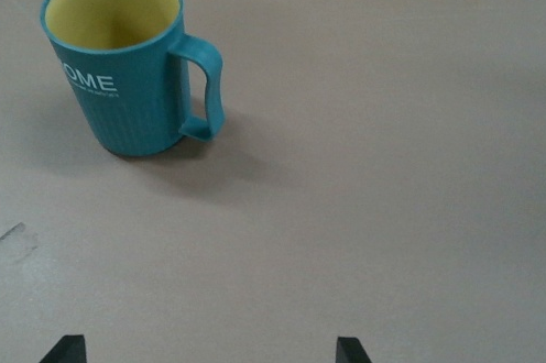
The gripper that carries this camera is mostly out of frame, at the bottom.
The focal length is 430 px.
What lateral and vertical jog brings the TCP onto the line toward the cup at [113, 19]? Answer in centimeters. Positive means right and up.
(-7.5, 17.4)

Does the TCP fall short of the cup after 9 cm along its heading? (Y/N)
Y.

